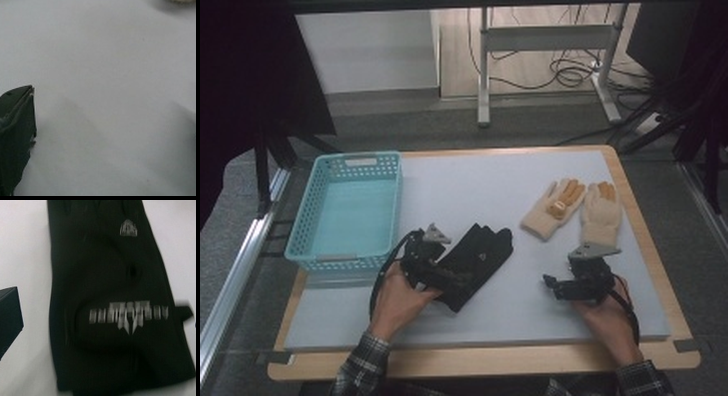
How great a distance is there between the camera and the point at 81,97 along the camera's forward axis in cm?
11.6

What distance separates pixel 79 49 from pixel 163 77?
4.6 centimetres

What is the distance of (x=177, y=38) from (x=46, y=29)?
73 millimetres

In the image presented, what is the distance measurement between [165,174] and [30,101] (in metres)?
0.06

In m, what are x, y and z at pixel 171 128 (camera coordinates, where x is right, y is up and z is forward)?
(0.033, -0.014, 0.109)

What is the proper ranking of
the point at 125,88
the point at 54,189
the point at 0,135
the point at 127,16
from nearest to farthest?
the point at 0,135, the point at 54,189, the point at 125,88, the point at 127,16

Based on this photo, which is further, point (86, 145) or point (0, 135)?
point (86, 145)

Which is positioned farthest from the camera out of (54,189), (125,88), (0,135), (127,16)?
(127,16)

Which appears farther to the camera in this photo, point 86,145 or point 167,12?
point 167,12

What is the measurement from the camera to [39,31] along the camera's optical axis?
0.13m

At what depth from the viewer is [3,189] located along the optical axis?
6.3 cm

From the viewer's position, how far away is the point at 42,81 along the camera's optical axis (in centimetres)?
11.9

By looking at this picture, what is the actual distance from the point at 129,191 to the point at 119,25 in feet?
0.29

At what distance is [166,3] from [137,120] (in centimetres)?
7.9

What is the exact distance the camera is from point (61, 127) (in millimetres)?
109

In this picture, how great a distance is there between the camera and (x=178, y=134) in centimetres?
10.8

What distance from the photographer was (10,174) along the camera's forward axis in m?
0.07

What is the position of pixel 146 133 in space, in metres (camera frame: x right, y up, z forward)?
(0.021, -0.015, 0.108)

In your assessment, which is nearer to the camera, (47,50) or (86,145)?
(86,145)

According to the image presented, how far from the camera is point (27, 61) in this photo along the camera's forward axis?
0.12 meters

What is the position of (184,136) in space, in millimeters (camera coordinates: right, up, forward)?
(38, -17, 108)

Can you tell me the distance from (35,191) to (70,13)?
97 mm

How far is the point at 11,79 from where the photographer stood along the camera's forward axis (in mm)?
120
